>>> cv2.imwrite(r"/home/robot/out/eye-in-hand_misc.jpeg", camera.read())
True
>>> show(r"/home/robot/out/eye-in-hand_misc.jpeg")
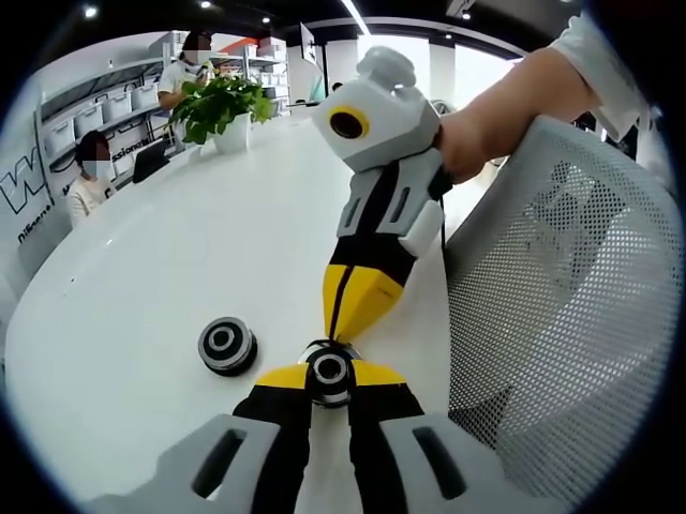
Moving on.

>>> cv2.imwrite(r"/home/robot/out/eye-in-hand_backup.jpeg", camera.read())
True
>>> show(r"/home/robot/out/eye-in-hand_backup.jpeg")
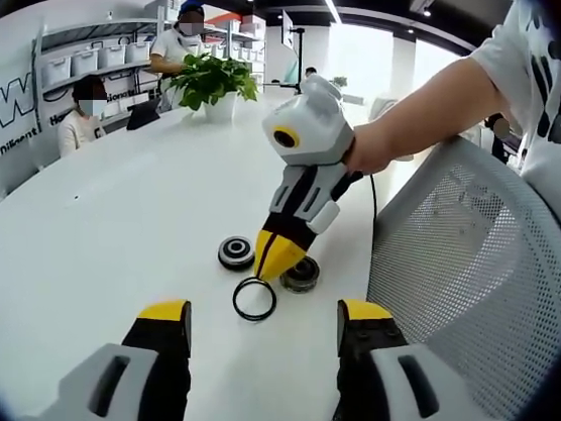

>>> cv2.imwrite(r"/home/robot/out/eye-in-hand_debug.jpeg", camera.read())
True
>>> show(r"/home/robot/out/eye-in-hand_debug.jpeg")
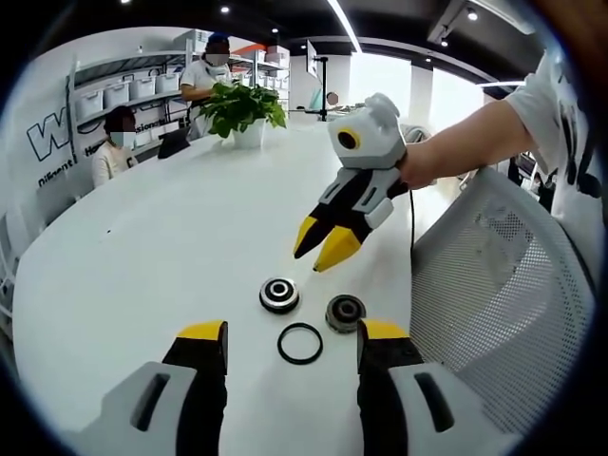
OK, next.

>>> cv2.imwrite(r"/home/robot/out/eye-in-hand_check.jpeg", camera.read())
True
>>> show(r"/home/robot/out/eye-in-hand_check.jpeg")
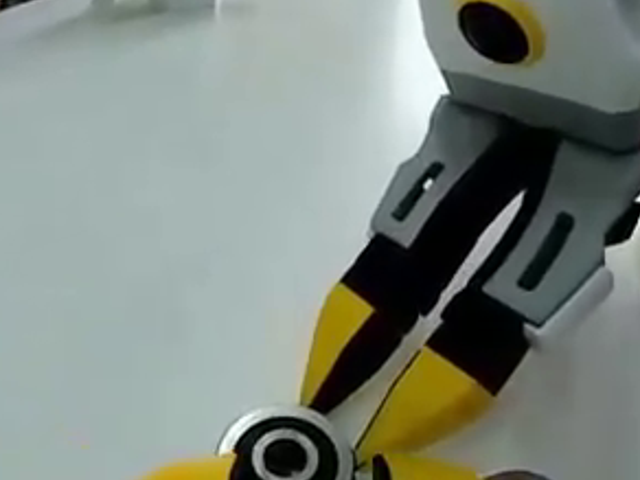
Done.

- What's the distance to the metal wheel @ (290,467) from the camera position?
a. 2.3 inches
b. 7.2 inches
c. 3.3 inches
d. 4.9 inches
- d.
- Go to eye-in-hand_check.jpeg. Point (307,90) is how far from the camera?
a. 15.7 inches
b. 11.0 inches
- a.
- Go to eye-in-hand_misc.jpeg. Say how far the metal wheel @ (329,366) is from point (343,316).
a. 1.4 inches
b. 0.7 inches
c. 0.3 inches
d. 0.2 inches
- a.
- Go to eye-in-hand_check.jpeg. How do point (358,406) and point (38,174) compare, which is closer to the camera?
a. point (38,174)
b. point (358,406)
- b.
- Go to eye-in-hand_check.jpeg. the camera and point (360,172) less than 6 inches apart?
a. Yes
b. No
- b.
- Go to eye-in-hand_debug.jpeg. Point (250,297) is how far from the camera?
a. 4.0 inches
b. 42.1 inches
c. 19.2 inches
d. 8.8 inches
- d.
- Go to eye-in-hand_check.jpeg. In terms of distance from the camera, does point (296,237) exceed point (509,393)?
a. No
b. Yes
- b.
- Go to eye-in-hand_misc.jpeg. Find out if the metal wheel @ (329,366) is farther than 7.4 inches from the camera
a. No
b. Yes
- a.
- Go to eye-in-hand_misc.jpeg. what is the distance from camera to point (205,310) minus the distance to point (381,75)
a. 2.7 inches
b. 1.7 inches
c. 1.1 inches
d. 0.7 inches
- a.
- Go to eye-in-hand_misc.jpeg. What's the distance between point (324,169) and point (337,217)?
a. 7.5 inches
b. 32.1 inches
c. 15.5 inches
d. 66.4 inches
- a.
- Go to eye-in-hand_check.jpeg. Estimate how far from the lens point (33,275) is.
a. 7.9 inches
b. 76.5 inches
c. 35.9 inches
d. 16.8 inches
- a.
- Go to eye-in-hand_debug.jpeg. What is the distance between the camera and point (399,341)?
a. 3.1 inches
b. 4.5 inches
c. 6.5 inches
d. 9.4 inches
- a.
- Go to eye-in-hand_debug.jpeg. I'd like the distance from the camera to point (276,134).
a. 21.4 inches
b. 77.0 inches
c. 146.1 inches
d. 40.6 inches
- d.
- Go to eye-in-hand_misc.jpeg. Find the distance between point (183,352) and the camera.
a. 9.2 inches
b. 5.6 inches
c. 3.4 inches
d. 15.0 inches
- b.
